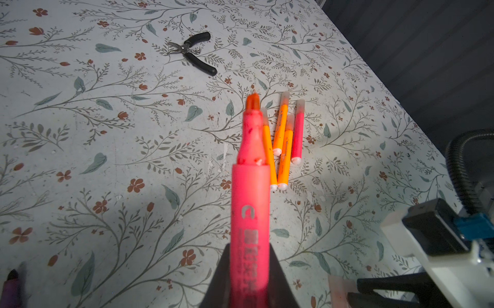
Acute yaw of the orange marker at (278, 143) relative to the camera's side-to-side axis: 76°
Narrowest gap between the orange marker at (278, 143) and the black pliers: 12.4 centimetres
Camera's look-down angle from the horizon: 58°
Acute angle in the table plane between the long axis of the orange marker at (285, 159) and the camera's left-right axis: 76°
